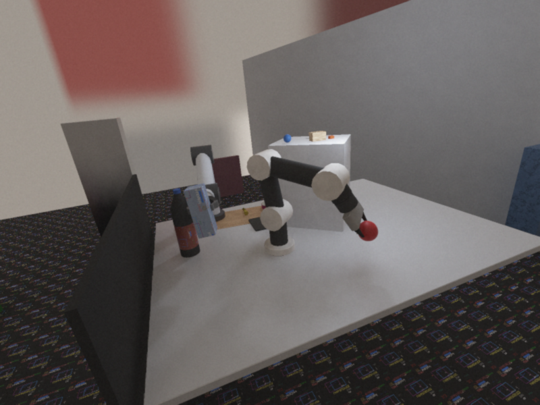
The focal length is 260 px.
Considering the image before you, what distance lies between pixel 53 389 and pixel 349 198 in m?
2.14

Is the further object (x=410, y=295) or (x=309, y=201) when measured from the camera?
(x=309, y=201)

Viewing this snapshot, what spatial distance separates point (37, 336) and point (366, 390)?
96.10 inches

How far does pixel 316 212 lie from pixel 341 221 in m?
0.12

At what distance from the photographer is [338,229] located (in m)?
1.29

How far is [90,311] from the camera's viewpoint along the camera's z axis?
1.692 feet

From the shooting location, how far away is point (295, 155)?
4.044ft

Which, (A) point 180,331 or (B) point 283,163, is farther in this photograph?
(B) point 283,163

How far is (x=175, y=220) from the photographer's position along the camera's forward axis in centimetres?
112.8

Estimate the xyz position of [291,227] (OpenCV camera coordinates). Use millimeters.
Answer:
(112, 130, 1383)

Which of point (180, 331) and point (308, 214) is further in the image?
point (308, 214)

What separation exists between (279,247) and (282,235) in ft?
0.18

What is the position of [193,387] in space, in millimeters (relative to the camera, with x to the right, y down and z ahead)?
(-184, 443, 632)

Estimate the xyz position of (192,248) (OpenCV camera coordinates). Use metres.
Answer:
(-0.348, 0.205, 1.184)

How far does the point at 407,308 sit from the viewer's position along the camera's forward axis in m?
2.00

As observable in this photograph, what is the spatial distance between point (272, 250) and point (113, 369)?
0.68 meters

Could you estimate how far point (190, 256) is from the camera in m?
1.19

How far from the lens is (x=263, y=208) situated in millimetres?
1636

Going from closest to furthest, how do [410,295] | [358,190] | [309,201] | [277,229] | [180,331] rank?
[180,331], [410,295], [277,229], [309,201], [358,190]

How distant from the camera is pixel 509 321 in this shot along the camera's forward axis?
71.17 inches

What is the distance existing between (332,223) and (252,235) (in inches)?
15.78

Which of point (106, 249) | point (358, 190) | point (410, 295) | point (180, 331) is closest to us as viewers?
point (106, 249)

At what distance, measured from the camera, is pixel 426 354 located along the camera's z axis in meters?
1.64
